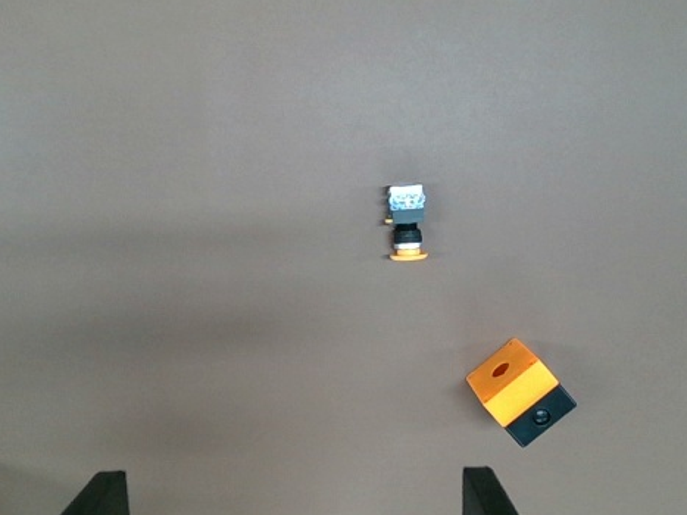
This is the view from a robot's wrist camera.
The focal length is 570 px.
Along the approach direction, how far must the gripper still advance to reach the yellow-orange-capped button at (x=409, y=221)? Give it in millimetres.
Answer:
412 mm.
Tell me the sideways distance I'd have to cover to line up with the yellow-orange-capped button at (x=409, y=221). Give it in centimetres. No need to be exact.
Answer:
Right by 9 cm.
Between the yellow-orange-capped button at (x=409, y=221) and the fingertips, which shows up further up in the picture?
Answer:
The yellow-orange-capped button at (x=409, y=221).
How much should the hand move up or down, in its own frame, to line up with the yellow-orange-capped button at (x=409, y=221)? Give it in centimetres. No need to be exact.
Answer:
Up by 6 cm.
